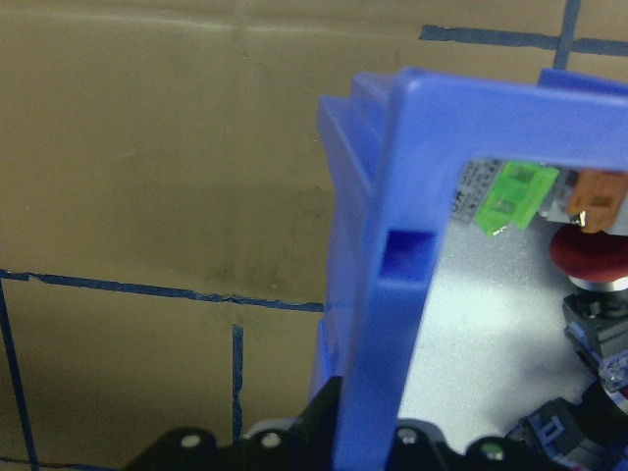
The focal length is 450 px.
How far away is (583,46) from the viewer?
0.325 m

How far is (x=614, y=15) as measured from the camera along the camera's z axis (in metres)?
0.317

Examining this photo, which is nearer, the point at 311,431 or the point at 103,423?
the point at 311,431

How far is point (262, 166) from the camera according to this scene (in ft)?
1.231

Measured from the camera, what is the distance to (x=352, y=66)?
13.48 inches

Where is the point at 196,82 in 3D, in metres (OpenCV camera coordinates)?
(-0.095, -0.119, 0.356)

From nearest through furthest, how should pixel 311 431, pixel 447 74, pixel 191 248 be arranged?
pixel 311 431 → pixel 447 74 → pixel 191 248

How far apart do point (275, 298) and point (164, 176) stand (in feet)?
0.478

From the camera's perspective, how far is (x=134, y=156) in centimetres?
38.1

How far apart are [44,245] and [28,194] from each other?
0.049 m

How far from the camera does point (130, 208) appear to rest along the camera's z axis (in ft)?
1.305

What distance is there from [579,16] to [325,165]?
0.690 feet

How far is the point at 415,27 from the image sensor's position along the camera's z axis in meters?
0.330

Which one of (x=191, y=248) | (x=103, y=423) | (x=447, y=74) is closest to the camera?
(x=447, y=74)

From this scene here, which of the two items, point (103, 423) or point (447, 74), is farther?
point (103, 423)

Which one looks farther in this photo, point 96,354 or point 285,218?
point 96,354

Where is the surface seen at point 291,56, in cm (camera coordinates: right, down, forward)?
(-2.0, -13.5, 34.4)

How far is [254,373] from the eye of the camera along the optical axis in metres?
0.450

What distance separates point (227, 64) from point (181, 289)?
0.205 m

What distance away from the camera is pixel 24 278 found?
17.03 inches

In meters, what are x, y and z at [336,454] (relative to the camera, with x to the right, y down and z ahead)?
(0.004, 0.052, 0.106)

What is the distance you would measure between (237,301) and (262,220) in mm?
85

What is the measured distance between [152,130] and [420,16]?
0.226 meters
